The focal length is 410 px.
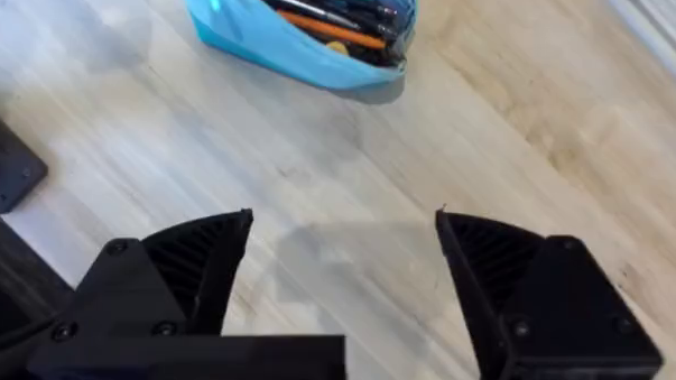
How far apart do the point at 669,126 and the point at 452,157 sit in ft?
0.805

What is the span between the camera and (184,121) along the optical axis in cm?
44.2

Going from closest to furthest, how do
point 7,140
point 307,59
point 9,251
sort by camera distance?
1. point 307,59
2. point 7,140
3. point 9,251

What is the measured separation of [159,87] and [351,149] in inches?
8.57

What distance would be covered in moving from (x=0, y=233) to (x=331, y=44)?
142.0cm

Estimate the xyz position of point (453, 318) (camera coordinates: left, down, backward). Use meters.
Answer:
(-0.123, 0.138, -0.440)

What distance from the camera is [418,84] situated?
0.447m

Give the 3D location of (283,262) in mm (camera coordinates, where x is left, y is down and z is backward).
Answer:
(58, 78, -439)

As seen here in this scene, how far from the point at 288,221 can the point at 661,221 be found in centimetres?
40.7

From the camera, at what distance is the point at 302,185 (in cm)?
44.2

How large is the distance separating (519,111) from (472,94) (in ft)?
0.180

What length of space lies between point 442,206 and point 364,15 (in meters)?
0.215

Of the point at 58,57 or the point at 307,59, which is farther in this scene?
the point at 58,57

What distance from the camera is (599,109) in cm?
44.9

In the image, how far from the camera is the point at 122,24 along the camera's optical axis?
1.456 feet

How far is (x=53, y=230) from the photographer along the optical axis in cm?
43.7

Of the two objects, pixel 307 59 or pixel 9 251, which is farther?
pixel 9 251

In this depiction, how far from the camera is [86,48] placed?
17.42 inches

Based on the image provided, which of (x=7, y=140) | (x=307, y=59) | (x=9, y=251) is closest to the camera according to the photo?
(x=307, y=59)

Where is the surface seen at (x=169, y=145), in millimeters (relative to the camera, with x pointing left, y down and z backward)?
(181, -48, -441)

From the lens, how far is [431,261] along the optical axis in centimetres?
44.1

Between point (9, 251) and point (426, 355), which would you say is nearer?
point (426, 355)

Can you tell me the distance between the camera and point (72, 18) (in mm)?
443
